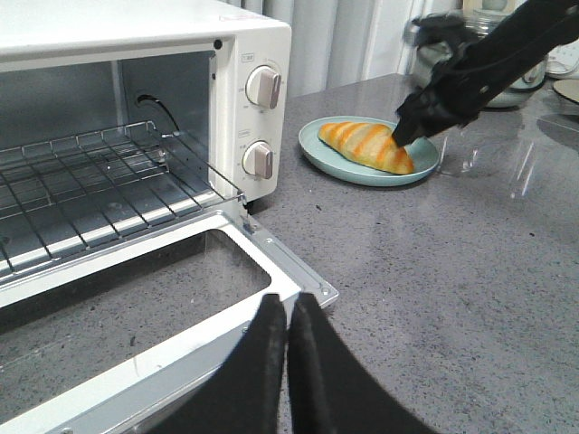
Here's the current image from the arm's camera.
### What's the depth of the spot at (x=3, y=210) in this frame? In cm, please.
The camera is 42.6 centimeters from the spot at (x=3, y=210).

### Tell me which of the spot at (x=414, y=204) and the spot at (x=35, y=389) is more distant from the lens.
My answer is the spot at (x=414, y=204).

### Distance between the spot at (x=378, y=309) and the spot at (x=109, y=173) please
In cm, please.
roughly 32.0 centimeters

